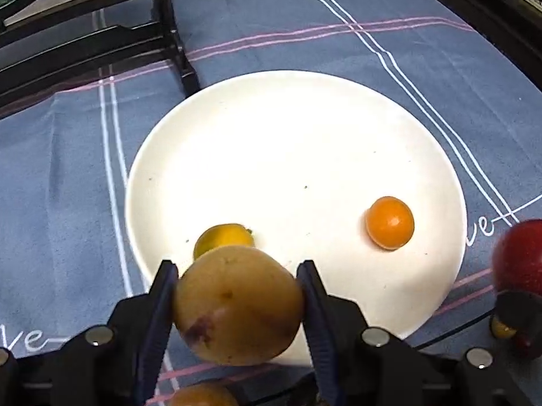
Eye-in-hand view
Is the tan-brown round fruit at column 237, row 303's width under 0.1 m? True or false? True.
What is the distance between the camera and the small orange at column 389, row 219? 0.231 m.
